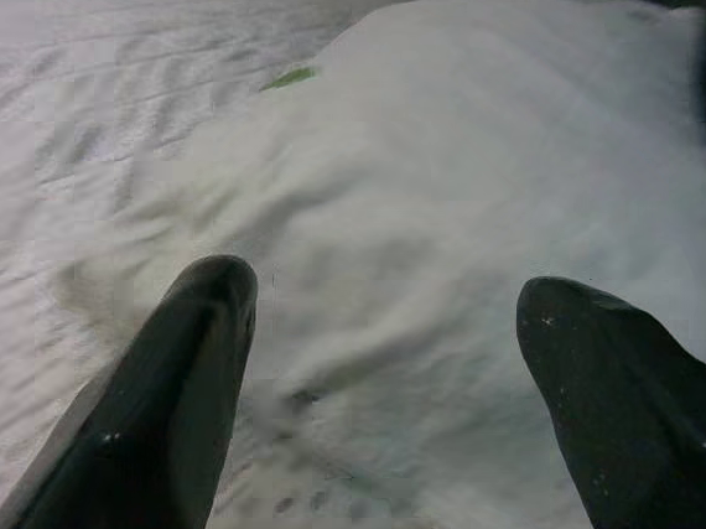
Tell me how far it is between the point at (566, 229) and the pillow near (450, 211).

49 mm

Give me the depth of the pillow near (450, 211).

220 mm

How distant is the point at (375, 511) from the point at (614, 385)?

220 mm

For this photo, is the point at (279, 223) or the point at (45, 187) closer to the camera?

the point at (279, 223)

In this picture, how far from the camera is the point at (375, 511)?

259 mm

Camera-wise, the point at (302, 120) or the point at (610, 188), which is closer?

the point at (610, 188)

How much distance separates the camera from the point at (566, 229)?

208 mm

